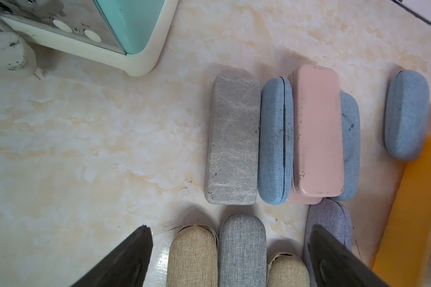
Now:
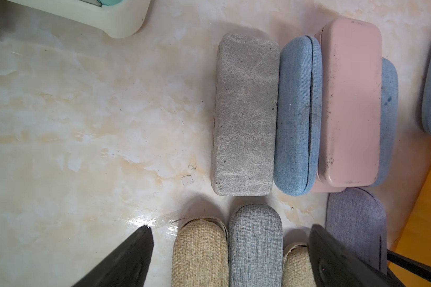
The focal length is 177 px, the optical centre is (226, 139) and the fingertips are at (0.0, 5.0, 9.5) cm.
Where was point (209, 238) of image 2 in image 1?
[201, 241]
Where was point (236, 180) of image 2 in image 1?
[225, 190]
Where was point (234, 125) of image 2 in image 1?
[224, 145]
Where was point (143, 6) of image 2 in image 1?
[156, 53]
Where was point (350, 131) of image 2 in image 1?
[318, 150]
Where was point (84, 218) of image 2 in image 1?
[92, 224]
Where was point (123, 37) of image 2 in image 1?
[139, 76]
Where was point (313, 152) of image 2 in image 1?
[287, 166]
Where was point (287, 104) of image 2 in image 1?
[266, 128]
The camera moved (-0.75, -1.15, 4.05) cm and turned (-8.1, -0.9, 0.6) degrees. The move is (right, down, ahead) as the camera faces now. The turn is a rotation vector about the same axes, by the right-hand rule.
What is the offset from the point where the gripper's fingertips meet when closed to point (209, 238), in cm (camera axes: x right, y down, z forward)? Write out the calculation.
In image 1: (201, 241)
Lens distortion: small
Corrected for the turn = (201, 241) rotated by (8.1, 0.9, -0.6) degrees = (206, 210)
Disparity in y = 210 − 238 = -28 px
Pixels from centre = 210 − 139 = 71 px
Depth = (focal length × move down − pixels from centre × move ahead) / disparity = (177 × (-1.15) − 71 × 4.05) / (-28) = (-203.55 − 287.55) / (-28) = -491.1 / (-28) = 17.5 cm
Right of the camera ≈ -1.8 cm
Down from the camera ≈ 9.2 cm
Offset = (right, down, depth) − fingertips = (-1.8, 9.2, 17.5) − (0.0, 5.0, 9.5) = (-1.8, 4.2, 8.0) cm
Would the fingertips close on that exact spot? no
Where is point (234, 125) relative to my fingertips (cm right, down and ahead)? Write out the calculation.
In image 1: (224, 145)
Lens distortion: small
Corrected for the turn = (224, 145) rotated by (8.1, 0.9, -0.6) degrees = (227, 120)
Disparity in x = 227 − 234 = -7 px, too small to triangulate
Depth ≈ 17.9 cm
Right of the camera = (x − centre x) × depth / focal length = (234 − 226) × 17.9 / 177 = 0.8 cm
Down from the camera = (y − centre y) × depth / focal length = (125 − 139) × 17.9 / 177 = -1.4 cm
Offset = (right, down, depth) − fingertips = (0.8, -1.4, 17.9) − (0.0, 5.0, 9.5) = (0.8, -6.4, 8.4) cm
Would the fingertips close on that exact spot? no
